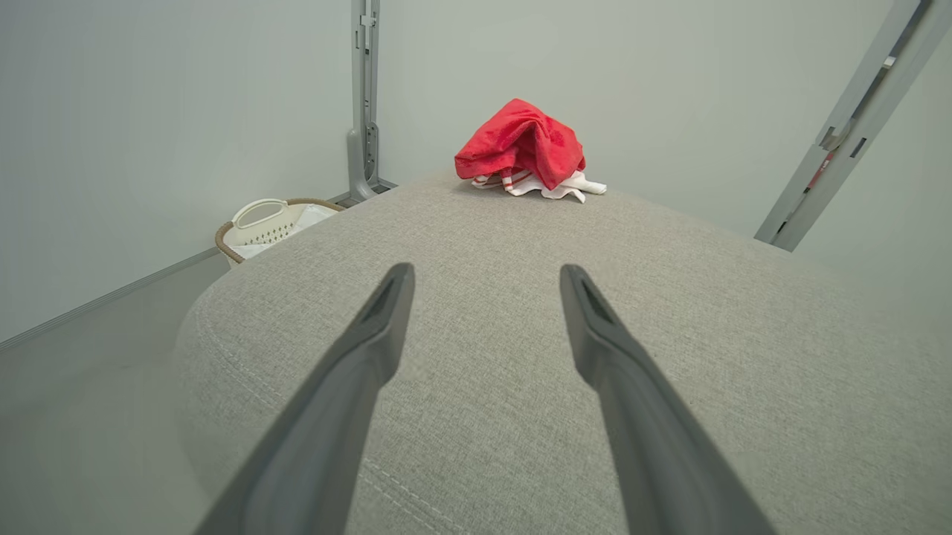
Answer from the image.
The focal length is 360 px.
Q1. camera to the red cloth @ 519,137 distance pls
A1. 41.4 centimetres

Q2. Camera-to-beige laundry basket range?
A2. 74.1 centimetres

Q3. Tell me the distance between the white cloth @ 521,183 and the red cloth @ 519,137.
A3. 5.4 centimetres

